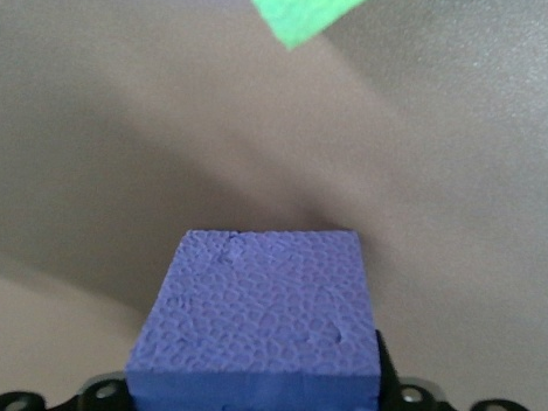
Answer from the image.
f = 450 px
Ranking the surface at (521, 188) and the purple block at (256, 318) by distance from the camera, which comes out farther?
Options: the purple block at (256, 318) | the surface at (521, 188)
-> the surface at (521, 188)
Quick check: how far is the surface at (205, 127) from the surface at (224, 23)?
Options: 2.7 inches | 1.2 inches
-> 1.2 inches
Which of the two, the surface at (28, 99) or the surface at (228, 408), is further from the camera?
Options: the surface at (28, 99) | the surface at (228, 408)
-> the surface at (28, 99)
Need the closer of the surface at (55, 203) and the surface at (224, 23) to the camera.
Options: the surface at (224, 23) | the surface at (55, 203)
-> the surface at (224, 23)
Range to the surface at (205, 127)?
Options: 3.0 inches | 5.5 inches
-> 5.5 inches
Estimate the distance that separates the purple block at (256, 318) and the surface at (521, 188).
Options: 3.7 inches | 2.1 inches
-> 3.7 inches
